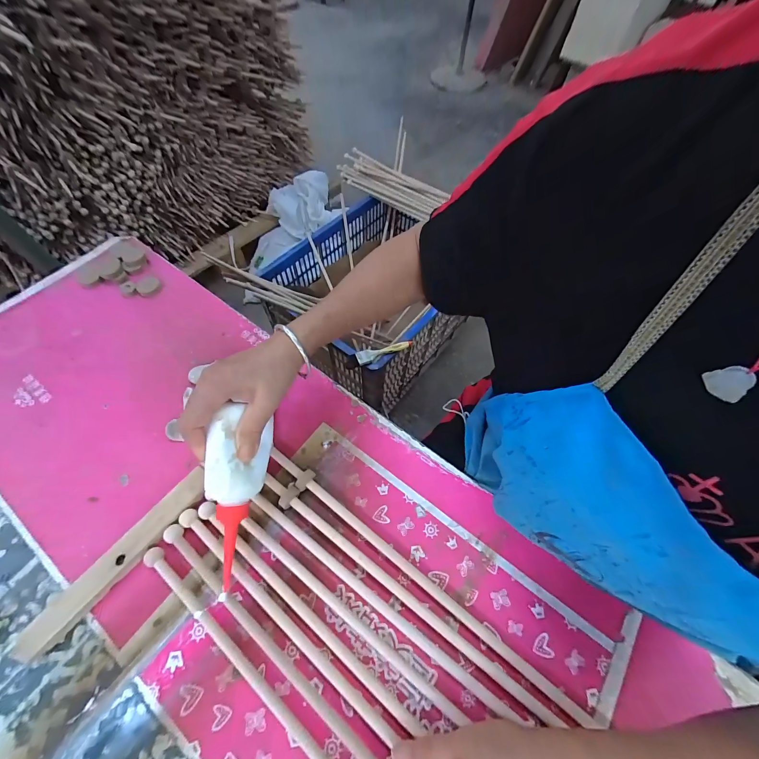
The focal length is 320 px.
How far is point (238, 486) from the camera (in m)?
0.304
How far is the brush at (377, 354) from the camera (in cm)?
77.6
